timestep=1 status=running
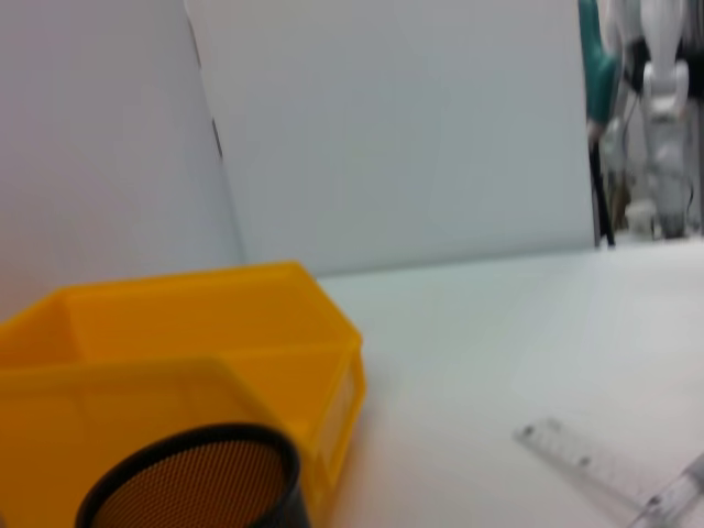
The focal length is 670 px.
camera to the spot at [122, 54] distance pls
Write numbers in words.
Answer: Sixty centimetres.
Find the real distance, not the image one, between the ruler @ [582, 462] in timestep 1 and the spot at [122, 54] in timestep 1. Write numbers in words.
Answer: Forty-nine centimetres.
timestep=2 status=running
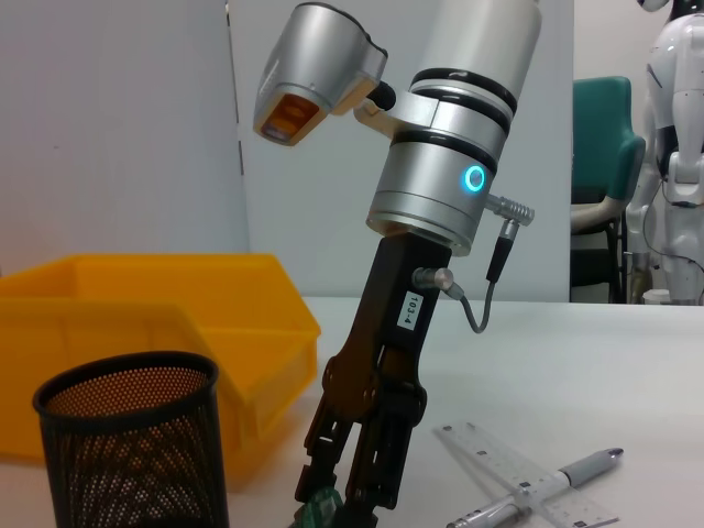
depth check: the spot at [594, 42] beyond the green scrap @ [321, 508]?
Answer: Yes.
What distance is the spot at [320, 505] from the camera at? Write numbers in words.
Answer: Thirty-three centimetres.
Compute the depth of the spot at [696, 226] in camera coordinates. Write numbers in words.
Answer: One hundred seventy centimetres.
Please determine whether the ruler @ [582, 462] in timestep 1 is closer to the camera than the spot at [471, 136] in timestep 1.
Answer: Yes.
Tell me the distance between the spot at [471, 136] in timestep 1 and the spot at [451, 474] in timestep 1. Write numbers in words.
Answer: Forty-two centimetres.
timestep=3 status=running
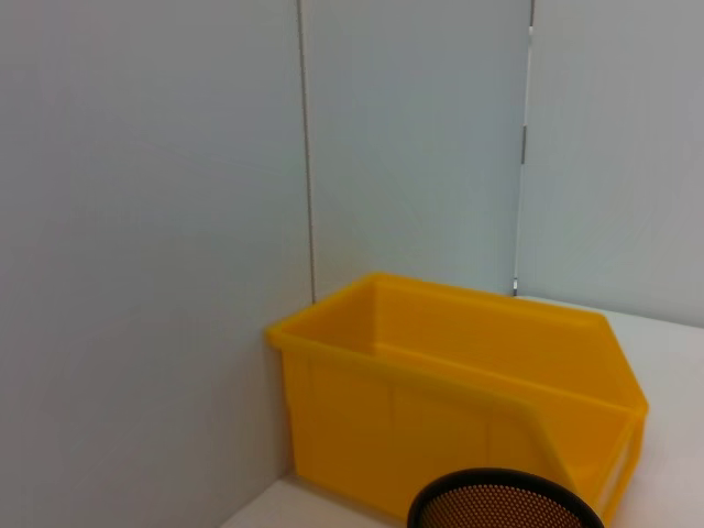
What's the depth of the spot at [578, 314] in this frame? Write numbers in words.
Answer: Forty-six centimetres.
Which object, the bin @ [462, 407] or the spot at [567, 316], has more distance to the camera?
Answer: The spot at [567, 316].
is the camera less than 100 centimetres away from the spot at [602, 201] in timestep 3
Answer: Yes.
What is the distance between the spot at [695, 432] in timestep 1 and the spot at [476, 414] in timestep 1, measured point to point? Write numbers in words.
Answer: Thirteen centimetres.
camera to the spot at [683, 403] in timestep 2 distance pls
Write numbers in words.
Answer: Forty-nine centimetres.
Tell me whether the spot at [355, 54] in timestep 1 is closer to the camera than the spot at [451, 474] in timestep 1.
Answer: No.
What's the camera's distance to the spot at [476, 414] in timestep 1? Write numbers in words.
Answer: Forty-five centimetres.
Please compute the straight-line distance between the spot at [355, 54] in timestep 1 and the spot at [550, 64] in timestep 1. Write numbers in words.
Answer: Twenty centimetres.
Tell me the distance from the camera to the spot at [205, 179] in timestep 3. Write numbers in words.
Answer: Thirty-eight centimetres.
